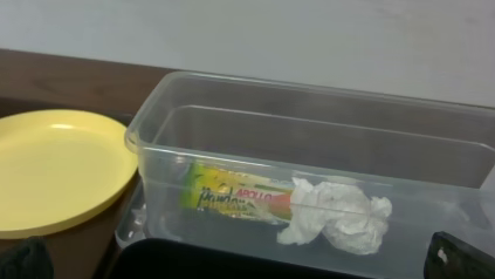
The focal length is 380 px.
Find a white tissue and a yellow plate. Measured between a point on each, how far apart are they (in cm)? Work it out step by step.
White tissue: pixel (334, 209), depth ≈ 25.9 cm
Yellow plate: pixel (35, 171), depth ≈ 36.6 cm
Gap across the image ≈ 25.9 cm
Depth gap = 36.6 - 25.9 = 10.7 cm
Distance = √(gap across the image² + depth gap²) = √(25.9² + 10.7²) = 28.0 cm
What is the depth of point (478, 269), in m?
0.07
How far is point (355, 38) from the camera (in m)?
0.57
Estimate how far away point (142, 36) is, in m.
0.61
